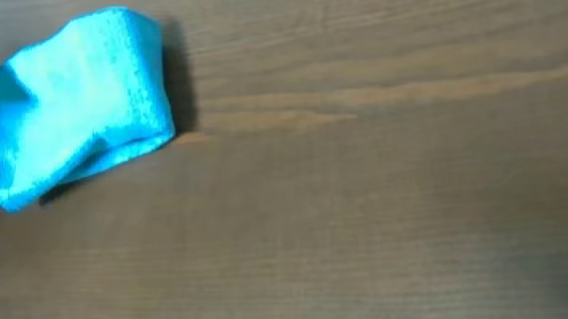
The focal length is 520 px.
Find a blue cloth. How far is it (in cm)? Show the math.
Position in the image: (75, 109)
Edges: (46, 40), (102, 169)
Apparent size = √((102 − 46)² + (169 − 40)²) = 141 px
Actual size ≈ 10.6 cm
Distance = focal length × actual size / apparent size = 520 × 10.6 / 141 = 39.1 cm
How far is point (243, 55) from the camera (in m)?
0.395
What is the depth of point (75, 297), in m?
0.352
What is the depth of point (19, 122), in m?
0.386
